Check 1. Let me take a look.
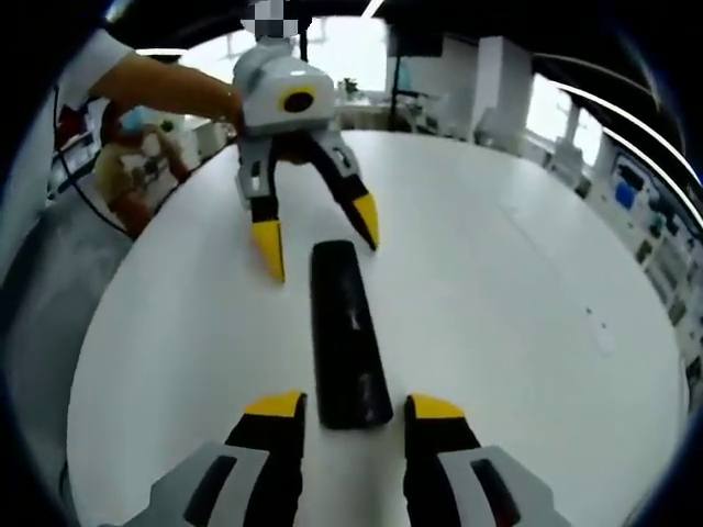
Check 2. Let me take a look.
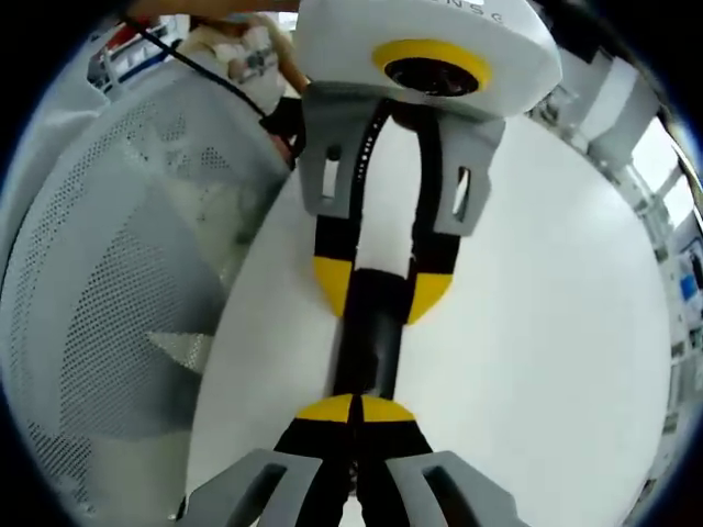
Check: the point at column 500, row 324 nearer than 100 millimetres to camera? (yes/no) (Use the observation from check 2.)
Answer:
no
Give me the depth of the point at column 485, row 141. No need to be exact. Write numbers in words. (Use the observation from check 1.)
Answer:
one thousand five hundred fifty-eight millimetres
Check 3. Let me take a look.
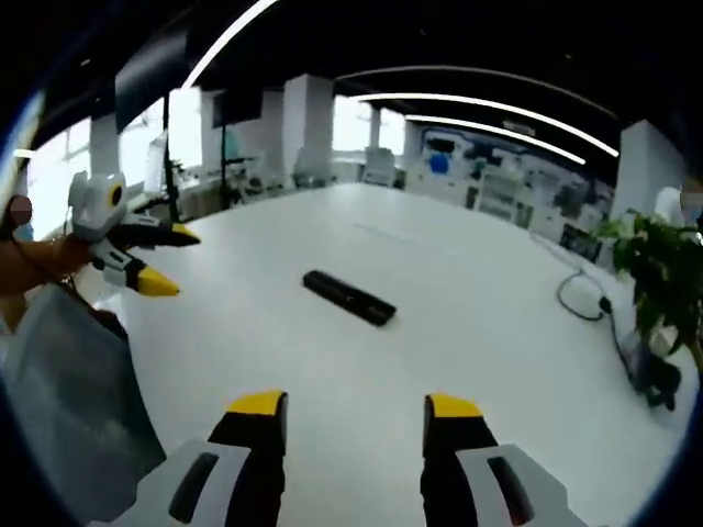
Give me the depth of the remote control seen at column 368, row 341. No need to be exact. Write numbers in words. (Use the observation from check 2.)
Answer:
one hundred thirty-seven millimetres
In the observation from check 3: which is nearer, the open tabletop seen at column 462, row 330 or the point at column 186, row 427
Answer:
the point at column 186, row 427
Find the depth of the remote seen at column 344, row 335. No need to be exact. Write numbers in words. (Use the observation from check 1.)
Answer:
one hundred forty-five millimetres
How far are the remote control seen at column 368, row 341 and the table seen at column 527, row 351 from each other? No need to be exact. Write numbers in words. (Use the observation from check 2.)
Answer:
one hundred forty-two millimetres
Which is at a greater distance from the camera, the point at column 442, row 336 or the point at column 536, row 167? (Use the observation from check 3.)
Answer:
the point at column 536, row 167
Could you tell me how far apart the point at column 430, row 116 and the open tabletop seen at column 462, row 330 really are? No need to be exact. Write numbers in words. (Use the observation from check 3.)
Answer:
five thousand one hundred seventy-four millimetres
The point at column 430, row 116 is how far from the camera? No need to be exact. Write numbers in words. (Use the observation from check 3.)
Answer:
three thousand seven hundred eighty-four millimetres
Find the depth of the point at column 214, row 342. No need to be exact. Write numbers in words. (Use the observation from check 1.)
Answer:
one hundred fifty millimetres
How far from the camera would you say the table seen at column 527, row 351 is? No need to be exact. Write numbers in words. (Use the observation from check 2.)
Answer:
one hundred fifty millimetres
